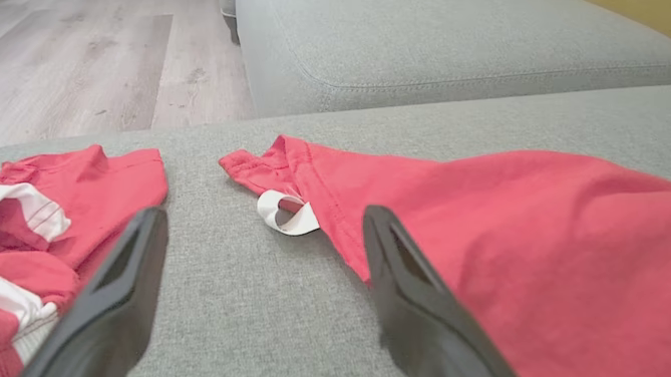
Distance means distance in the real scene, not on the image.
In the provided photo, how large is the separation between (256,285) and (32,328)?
0.101 metres

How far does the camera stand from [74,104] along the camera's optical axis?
131.7 cm

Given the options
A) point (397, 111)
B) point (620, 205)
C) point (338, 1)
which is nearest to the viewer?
point (620, 205)

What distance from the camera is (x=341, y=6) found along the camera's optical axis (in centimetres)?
79.0

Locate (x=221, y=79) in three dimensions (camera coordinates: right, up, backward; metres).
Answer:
(-0.355, 0.340, -1.494)

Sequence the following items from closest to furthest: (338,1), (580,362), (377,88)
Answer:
(580,362)
(377,88)
(338,1)

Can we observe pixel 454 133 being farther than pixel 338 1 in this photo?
No

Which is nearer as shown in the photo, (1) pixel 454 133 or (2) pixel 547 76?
(1) pixel 454 133

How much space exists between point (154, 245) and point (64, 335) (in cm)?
2.7

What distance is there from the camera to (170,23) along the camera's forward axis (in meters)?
2.030

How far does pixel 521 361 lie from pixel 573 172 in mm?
102

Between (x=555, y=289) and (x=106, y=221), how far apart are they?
21.9 cm

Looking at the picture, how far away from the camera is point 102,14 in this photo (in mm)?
2184

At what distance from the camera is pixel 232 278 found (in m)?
0.242

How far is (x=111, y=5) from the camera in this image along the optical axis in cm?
232.1

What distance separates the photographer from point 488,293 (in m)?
0.200

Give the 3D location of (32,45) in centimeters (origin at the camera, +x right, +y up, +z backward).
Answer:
(-119.5, 57.0, -178.3)

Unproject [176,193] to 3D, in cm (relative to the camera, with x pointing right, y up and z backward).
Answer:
(-10.3, -0.3, -30.7)

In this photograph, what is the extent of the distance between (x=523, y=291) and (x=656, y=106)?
320 millimetres

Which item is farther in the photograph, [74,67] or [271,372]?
[74,67]

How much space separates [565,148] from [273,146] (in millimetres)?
199

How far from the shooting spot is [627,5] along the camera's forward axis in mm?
870

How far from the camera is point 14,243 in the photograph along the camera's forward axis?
23.5cm
